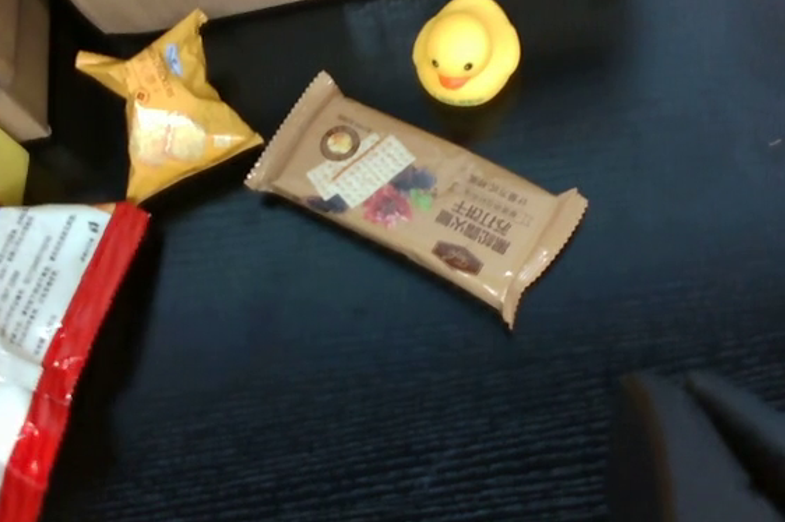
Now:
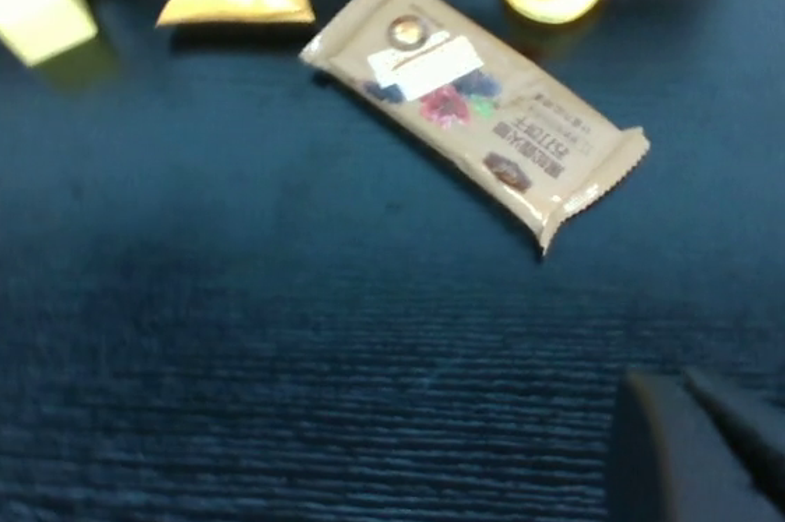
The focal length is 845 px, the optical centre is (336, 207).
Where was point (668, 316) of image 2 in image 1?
[643, 364]
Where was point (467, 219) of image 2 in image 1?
[432, 309]
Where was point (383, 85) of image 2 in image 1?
[326, 198]
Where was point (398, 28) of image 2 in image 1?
[330, 140]
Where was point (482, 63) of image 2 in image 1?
[414, 158]
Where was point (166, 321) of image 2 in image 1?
[165, 471]
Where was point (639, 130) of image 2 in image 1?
[573, 191]
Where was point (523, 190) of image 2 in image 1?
[475, 272]
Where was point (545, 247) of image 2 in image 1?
[510, 322]
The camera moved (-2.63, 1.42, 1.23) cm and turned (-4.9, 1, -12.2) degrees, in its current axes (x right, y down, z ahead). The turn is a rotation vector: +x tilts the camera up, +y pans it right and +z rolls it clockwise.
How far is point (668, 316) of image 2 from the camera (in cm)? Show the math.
Same point in image 1: (643, 364)
Lens distortion: small
Corrected for the turn = (643, 364) rotated by (4.9, -1, 12.2) degrees = (590, 348)
Disparity in x = 590 - 668 = -78 px
Pixels from centre = 590 - 336 = 254 px
Depth = (focal length * move right - pixels from centre * move ahead) / disparity = (845 * (-2.63) - 254 * 1.23) / (-78) = (-2222.35 - 312.42) / (-78) = -2534.77 / (-78) = 32.5 cm
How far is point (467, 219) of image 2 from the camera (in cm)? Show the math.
Same point in image 1: (432, 309)
Lens distortion: small
Corrected for the turn = (432, 309) rotated by (4.9, -1, 12.2) degrees = (401, 253)
Disparity in x = 401 - 467 = -66 px
Pixels from centre = 401 - 336 = 65 px
Depth = (focal length * move right - pixels from centre * move ahead) / disparity = (845 * (-2.63) - 65 * 1.23) / (-66) = (-2222.35 - 79.95) / (-66) = -2302.3 / (-66) = 34.9 cm
